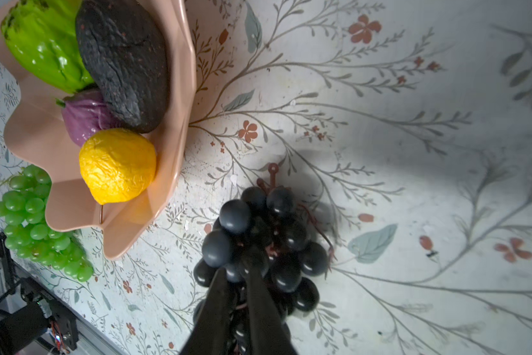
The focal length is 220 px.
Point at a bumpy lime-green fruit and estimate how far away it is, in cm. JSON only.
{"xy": [39, 31], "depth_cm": 15.0}
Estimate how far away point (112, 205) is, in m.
0.199
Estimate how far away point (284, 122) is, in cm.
15.0
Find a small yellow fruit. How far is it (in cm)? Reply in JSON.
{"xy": [118, 155], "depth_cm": 14.9}
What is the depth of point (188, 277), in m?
0.223
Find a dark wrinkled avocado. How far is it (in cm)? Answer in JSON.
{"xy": [122, 46], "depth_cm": 14.0}
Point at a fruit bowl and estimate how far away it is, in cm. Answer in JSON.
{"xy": [36, 138], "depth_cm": 22.1}
